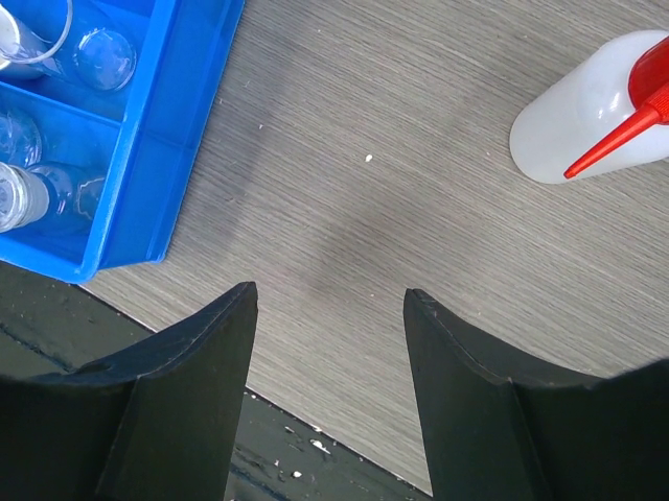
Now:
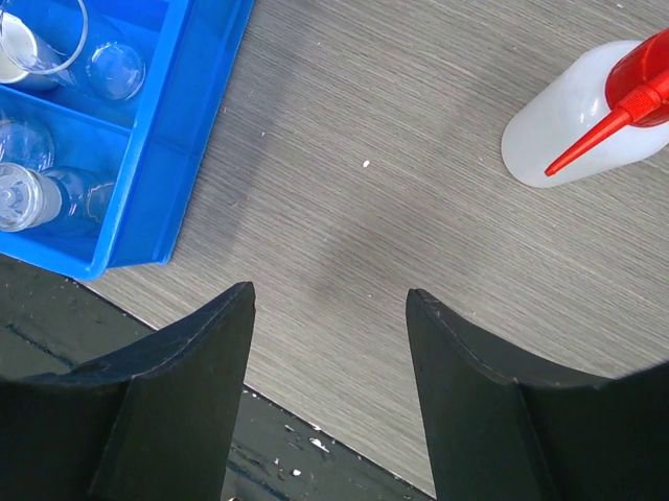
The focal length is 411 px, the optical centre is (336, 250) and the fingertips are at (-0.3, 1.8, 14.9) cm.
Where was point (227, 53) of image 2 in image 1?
[222, 40]
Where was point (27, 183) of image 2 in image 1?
[11, 181]
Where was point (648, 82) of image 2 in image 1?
out of view
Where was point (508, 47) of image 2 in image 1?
[518, 35]
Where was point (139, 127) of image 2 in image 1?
[129, 121]
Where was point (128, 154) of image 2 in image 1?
[117, 150]
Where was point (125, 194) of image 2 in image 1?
[116, 193]
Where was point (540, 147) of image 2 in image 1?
[555, 144]
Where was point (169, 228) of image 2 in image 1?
[164, 225]
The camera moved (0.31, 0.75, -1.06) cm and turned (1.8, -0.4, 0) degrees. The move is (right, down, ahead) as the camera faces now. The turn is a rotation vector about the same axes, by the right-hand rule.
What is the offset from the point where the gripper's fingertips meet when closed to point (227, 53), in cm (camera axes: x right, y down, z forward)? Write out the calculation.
In image 1: (222, 40)
Lens distortion: small
Without the rotation = (222, 40) rotated by (-1.8, 0.4, 0) degrees = (227, 56)
Shift in y = 56 - 53 = 3 px, too small to triangulate
Depth ≈ 29.1 cm
Right of the camera ≈ -7.8 cm
Down from the camera ≈ -14.1 cm
Offset = (right, down, depth) - fingertips = (-7.8, -14.1, 29.1) - (-0.3, 1.8, 14.9) = (-7.5, -15.9, 14.2) cm
Between the fingers? no
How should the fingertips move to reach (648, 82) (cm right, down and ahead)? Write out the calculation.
In image 1: out of view, so can't triangulate
Depth ≈ 15.0 cm
Right of the camera ≈ 11.6 cm
Down from the camera ≈ -6.2 cm
Offset = (right, down, depth) - fingertips = (11.6, -6.2, 15.0) - (-0.3, 1.8, 14.9) = (11.9, -8.0, 0.1) cm
Between the fingers? no
